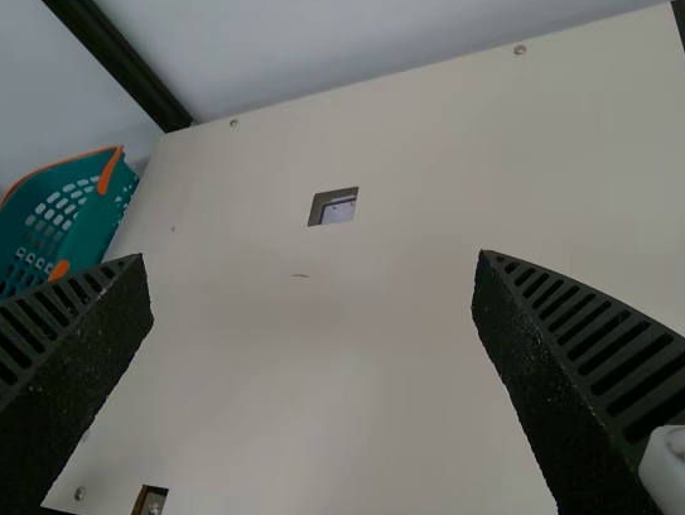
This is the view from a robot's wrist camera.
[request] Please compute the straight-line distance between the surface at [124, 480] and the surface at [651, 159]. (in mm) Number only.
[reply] 620
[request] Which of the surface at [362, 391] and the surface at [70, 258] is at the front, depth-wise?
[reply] surface at [362, 391]
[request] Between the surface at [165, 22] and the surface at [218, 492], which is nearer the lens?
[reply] surface at [218, 492]
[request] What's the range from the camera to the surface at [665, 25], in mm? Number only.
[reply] 538
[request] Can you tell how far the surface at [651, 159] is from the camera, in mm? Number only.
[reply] 461
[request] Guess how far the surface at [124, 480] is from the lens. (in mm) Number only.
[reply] 519
